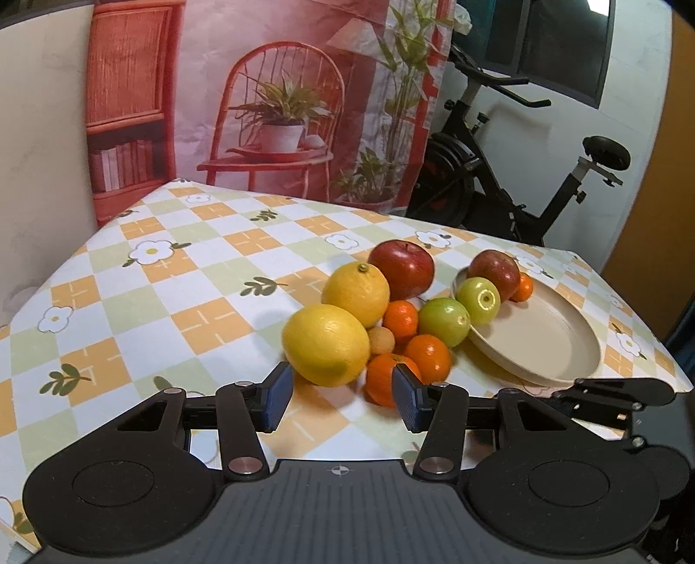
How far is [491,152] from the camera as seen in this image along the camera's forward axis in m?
1.395

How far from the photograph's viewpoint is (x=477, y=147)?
1199 millimetres

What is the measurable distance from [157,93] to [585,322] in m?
0.882

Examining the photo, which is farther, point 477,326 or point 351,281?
point 477,326

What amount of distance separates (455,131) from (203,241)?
1.287m

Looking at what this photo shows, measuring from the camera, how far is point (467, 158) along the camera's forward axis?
4.044ft

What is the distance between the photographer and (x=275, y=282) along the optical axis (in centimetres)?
32.2

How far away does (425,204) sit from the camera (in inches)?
57.18

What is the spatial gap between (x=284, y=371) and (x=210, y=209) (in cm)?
38.1

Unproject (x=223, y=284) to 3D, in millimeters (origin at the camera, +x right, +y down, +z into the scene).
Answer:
(-114, -9, 303)

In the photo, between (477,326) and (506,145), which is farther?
(506,145)

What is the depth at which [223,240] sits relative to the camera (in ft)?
1.216

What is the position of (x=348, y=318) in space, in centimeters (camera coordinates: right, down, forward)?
(0.5, 1.7, 21.8)

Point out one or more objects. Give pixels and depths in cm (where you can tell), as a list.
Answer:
- plate (543, 347): 30.1 cm
- red apple (402, 269): 29.2 cm
- exercise bike (494, 189)
- big yellow lemon (326, 345): 20.2 cm
- green apple (444, 321): 25.5 cm

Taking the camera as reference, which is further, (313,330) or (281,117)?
(281,117)

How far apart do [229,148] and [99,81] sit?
1.311 ft

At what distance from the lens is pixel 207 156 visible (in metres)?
0.725

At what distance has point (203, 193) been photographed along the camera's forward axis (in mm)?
485
